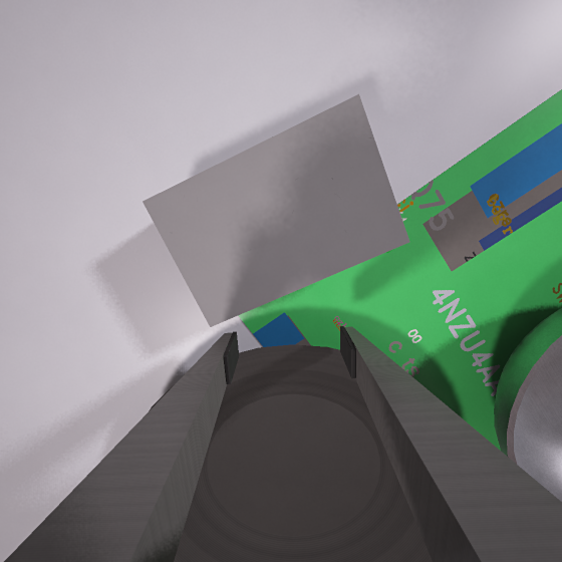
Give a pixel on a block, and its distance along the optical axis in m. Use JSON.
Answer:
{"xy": [281, 214], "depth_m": 0.104}

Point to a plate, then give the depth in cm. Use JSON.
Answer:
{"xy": [297, 470], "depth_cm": 17.0}

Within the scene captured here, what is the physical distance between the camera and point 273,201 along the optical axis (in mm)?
103

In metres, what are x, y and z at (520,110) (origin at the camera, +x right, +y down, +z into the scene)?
(0.110, -0.078, 0.128)

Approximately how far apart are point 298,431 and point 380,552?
0.093 m

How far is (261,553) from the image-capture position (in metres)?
0.179

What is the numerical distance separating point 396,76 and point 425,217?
65 mm

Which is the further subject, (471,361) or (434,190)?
(471,361)

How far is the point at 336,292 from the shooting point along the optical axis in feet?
0.487

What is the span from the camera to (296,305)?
15.0 centimetres

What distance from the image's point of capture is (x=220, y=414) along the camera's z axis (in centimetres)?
15.9

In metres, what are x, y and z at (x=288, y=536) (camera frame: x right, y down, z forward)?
(0.005, 0.166, 0.182)

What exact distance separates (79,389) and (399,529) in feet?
0.682

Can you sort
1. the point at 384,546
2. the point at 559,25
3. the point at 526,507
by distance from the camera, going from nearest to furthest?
the point at 526,507 → the point at 559,25 → the point at 384,546

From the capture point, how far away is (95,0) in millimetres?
121

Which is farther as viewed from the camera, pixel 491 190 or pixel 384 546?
pixel 384 546

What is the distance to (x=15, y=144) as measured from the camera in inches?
5.29

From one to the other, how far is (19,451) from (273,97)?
25.3 cm

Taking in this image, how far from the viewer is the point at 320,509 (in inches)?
6.96
